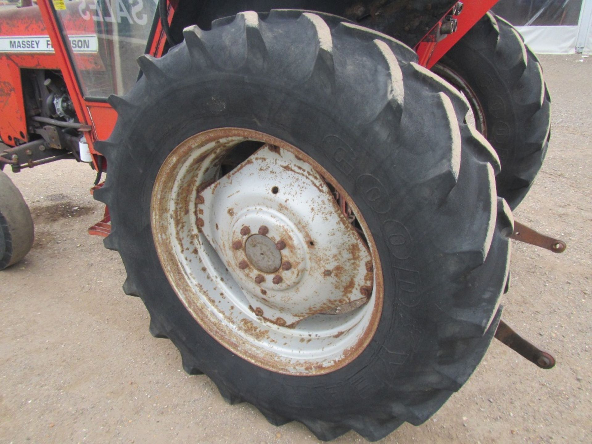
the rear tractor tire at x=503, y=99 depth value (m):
3.52
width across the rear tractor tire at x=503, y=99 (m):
0.46
